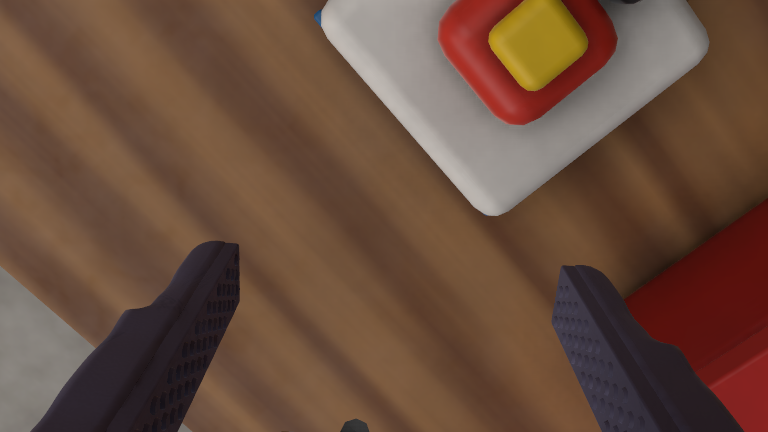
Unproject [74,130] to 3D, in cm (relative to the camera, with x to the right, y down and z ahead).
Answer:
(-16.9, -4.7, 35.7)

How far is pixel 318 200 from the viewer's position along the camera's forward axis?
369mm

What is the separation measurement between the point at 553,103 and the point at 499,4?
0.05 metres

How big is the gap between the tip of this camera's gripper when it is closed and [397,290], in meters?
0.22

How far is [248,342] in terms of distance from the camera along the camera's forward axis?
0.40 meters

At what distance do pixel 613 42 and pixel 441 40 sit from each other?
68mm

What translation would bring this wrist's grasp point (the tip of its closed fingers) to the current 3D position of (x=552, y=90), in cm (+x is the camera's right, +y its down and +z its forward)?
(6.4, -6.7, 9.3)

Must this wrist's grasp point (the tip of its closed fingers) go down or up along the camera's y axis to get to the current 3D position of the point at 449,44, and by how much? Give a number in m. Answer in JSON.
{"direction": "up", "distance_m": 0.085}

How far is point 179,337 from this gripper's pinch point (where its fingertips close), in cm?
6.3

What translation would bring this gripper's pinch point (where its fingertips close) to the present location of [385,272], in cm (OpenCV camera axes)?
(-0.3, 1.6, 21.6)

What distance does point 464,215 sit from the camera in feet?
1.22

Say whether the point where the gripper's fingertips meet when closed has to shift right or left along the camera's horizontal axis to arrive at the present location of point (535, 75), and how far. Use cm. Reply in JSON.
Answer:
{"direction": "right", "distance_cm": 5.3}

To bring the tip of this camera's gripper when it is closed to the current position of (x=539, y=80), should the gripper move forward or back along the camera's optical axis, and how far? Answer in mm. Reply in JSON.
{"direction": "forward", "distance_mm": 77}

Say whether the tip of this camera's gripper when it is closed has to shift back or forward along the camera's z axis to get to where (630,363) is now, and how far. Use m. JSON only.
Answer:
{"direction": "back", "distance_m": 0.045}

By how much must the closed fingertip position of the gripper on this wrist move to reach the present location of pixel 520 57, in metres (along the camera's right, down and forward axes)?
(0.047, -0.076, 0.074)

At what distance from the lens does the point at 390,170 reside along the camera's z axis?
36.3cm

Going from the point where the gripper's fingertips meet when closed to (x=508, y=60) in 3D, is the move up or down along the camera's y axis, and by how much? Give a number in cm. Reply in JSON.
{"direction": "up", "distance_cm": 7.5}

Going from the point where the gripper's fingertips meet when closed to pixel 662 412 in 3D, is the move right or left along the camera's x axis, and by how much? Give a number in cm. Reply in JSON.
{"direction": "right", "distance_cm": 4.3}

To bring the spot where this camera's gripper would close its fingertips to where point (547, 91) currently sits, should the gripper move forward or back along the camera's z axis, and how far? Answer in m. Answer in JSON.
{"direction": "forward", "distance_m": 0.093}

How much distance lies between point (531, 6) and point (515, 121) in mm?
49
